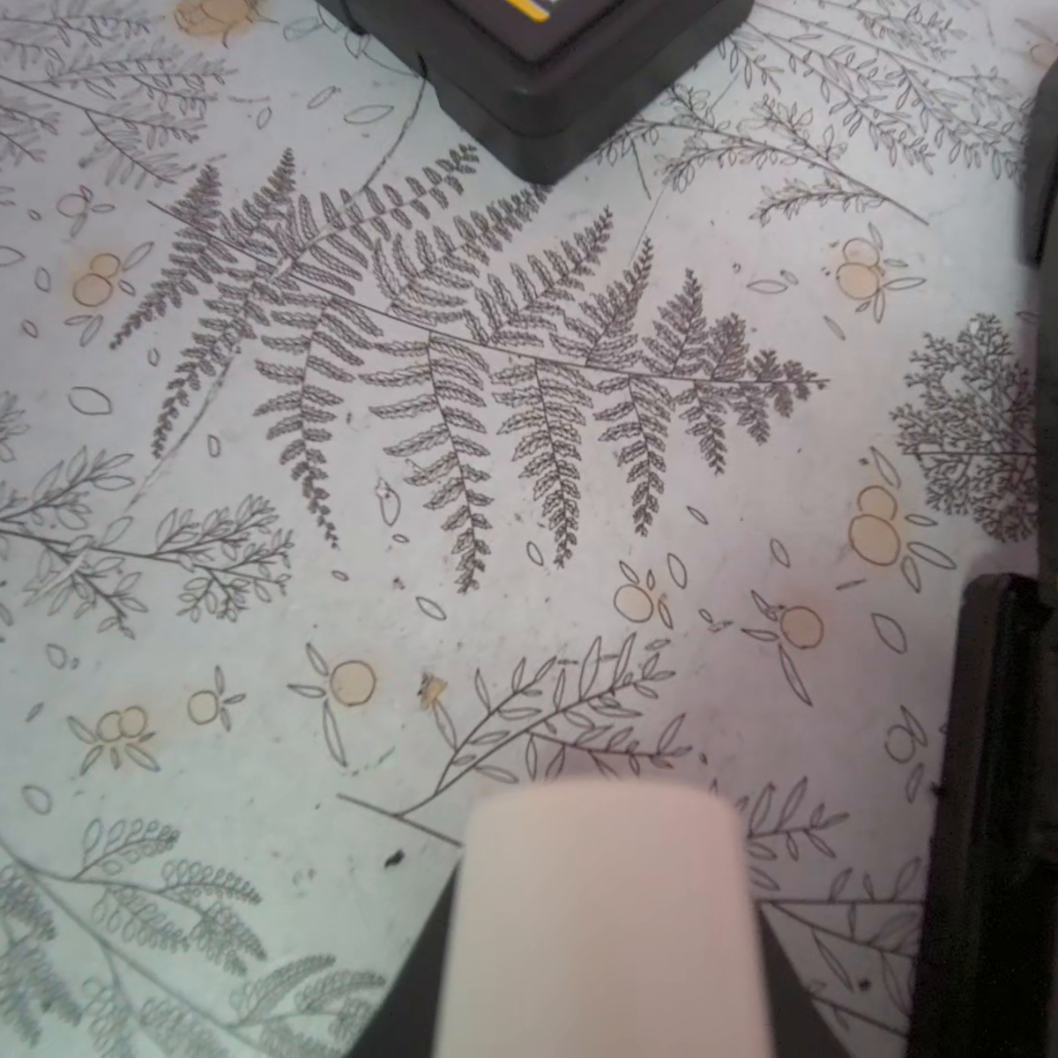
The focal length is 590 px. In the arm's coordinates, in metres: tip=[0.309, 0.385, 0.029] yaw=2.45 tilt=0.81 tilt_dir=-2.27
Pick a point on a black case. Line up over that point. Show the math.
Black case: at (540, 108)
Going straight down, the gripper lands at: (590, 839)
Error right in the image ≈ -0.011 m
Error up in the image ≈ 0.135 m
Image right, in the arm's axes = (cos(yaw), sin(yaw)) = (cos(2.45), sin(2.45)) = (-0.770, 0.638)
Image up, in the arm's axes = (-sin(yaw), cos(yaw)) = (-0.638, -0.770)
Move = error right × image right + error up × image up = -0.011 × (-0.770, 0.638) + 0.135 × (-0.638, -0.770) = (-0.078, -0.111) m
Goal = tip + move = (0.309, 0.385) + (-0.078, -0.111) = (0.231, 0.274) m
Length of the move = √((-0.078)² + (-0.111)²) = 0.136 m
Lined up before moving (within 0.02 m)? 0.136 ≥ 0.02, so no
